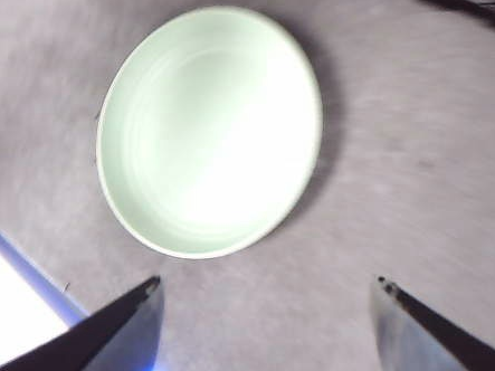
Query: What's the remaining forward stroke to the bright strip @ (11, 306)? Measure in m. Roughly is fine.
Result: The bright strip @ (11, 306) is 0.29 m ahead.
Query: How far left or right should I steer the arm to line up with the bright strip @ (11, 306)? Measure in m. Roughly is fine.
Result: Approximately 0.25 m to the left.
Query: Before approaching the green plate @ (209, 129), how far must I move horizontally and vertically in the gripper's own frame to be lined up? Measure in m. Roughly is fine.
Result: The gripper should go 0.05 m to the left and 0.03 m down.
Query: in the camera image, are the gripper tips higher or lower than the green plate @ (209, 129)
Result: In the camera image, the gripper tips appear lower than the green plate @ (209, 129).
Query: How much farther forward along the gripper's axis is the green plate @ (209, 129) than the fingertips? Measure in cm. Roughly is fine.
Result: Roughly 29 cm.
